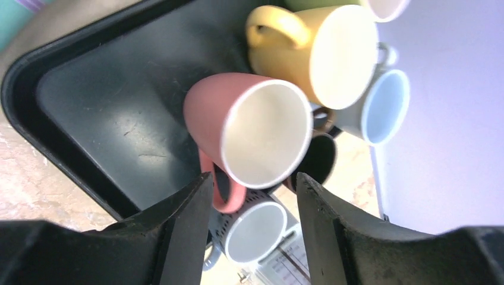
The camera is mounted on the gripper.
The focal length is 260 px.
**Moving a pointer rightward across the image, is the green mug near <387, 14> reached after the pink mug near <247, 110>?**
yes

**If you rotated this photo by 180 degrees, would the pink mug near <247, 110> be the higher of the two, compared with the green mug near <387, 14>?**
yes

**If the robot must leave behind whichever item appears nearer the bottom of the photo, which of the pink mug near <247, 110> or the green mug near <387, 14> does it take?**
the green mug

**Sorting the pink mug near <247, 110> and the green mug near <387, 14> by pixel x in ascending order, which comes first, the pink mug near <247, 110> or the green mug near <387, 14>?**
the pink mug

